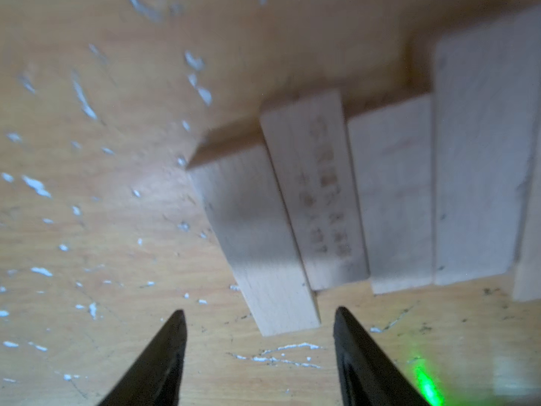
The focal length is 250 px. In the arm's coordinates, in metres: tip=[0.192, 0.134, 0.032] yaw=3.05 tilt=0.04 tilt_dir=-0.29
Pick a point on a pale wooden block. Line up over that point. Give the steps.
Pale wooden block: pixel (231, 177)
Where the gripper would land: (254, 296)
Offset right in the picture ≈ -0.008 m
Offset up in the picture ≈ 0.052 m
Picture right, in the arm's axes = (cos(yaw), sin(yaw)) = (cos(3.05), sin(3.05)) = (-0.996, 0.091)
Picture up, in the arm's axes = (-sin(yaw), cos(yaw)) = (-0.091, -0.996)
Move = offset right * picture right + offset up * picture up = -0.008 * (-0.996, 0.091) + 0.052 * (-0.091, -0.996) = (0.003, -0.053) m
Target = tip + move = (0.192, 0.134) + (0.003, -0.053) = (0.195, 0.081) m
Distance to move = sqrt(0.003^2 + (-0.053)^2) = 0.053 m
Already lined up (within 0.02 m)? 0.053 >= 0.02, so no
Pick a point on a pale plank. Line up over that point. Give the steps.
Pale plank: pixel (488, 60)
Where the gripper would land: (254, 296)
Offset right in the picture ≈ 0.062 m
Offset up in the picture ≈ 0.084 m
Picture right, in the arm's axes = (cos(yaw), sin(yaw)) = (cos(3.05), sin(3.05)) = (-0.996, 0.091)
Picture up, in the arm's axes = (-sin(yaw), cos(yaw)) = (-0.091, -0.996)
Move = offset right * picture right + offset up * picture up = 0.062 * (-0.996, 0.091) + 0.084 * (-0.091, -0.996) = (-0.069, -0.078) m
Target = tip + move = (0.192, 0.134) + (-0.069, -0.078) = (0.123, 0.056) m
Distance to move = sqrt((-0.069)^2 + (-0.078)^2) = 0.104 m
Already lined up (within 0.02 m)? 0.104 >= 0.02, so no
